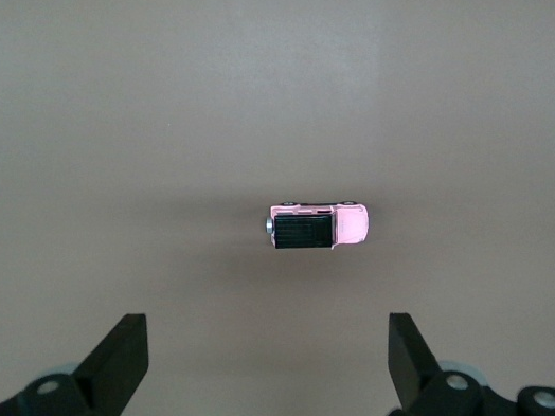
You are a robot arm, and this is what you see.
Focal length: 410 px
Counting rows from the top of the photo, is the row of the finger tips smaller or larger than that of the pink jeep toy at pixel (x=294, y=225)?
larger
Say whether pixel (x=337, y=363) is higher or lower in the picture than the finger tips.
lower
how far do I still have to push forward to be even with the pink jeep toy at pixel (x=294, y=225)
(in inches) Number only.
13.2
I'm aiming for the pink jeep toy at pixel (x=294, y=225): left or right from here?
right
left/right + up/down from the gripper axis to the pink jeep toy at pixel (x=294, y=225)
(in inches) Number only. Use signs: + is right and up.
[0.4, -1.6]
